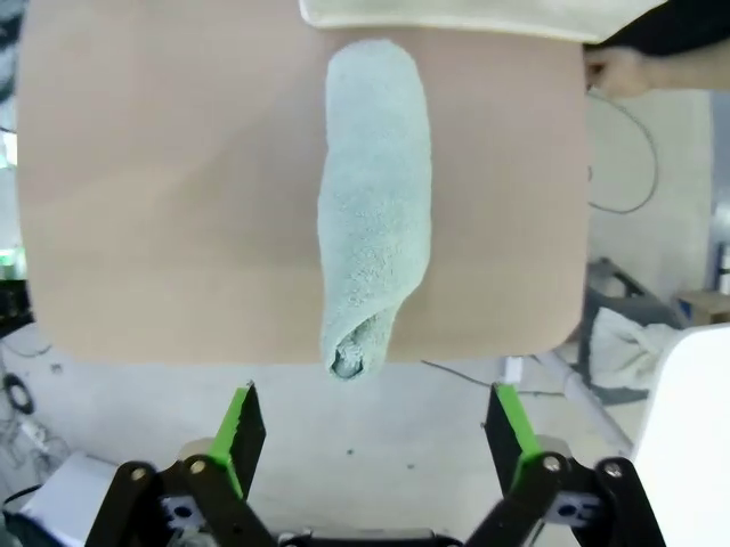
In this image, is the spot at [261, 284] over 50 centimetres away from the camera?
No
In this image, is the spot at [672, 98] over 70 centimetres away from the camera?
Yes
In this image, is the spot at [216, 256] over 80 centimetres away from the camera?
No
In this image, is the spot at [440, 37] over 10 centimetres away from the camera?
Yes
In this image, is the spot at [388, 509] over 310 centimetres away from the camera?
No
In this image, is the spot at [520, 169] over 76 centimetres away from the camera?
No
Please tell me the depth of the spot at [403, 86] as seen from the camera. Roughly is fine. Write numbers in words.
Twenty-six centimetres
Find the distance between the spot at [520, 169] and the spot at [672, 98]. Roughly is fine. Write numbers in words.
One hundred thirty-one centimetres
